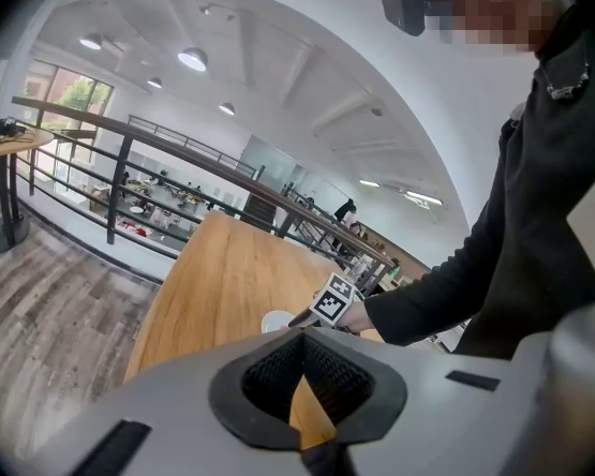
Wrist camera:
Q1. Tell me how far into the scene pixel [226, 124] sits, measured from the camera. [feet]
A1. 13.7 ft.

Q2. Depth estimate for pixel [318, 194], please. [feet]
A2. 19.0 ft.

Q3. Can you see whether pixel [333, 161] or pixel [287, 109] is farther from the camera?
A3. Pixel [333, 161].

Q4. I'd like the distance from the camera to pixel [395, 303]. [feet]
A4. 0.9 ft.

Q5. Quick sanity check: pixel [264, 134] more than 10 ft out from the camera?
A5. Yes.

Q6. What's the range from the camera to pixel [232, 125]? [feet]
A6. 13.9 ft.

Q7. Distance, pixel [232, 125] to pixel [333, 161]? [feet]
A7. 11.1 ft.

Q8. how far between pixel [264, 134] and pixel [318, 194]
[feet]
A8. 8.8 ft.

